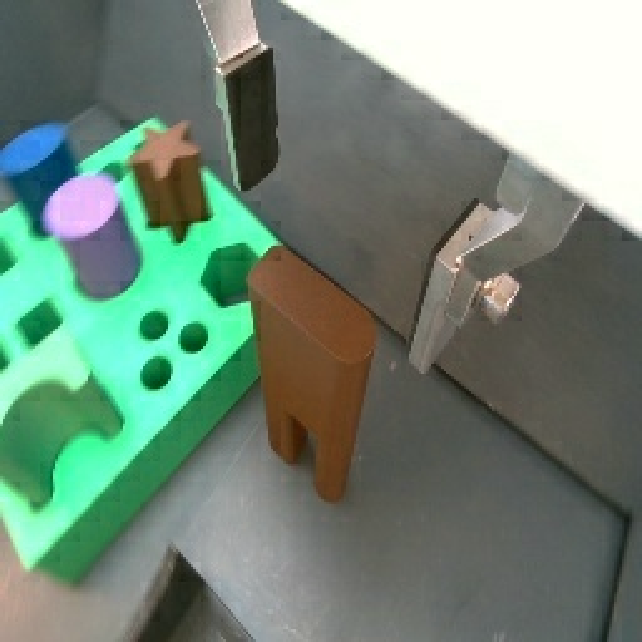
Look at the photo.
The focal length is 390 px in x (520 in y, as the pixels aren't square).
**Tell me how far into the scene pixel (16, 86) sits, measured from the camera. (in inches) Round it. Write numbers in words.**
Seventeen inches.

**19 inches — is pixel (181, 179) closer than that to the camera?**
Yep.

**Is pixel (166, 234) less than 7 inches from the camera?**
Nope.

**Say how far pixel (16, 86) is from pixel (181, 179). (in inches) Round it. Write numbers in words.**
Eleven inches.

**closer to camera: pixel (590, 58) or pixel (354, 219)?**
Pixel (590, 58).

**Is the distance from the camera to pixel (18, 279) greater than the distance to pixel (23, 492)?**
Yep.

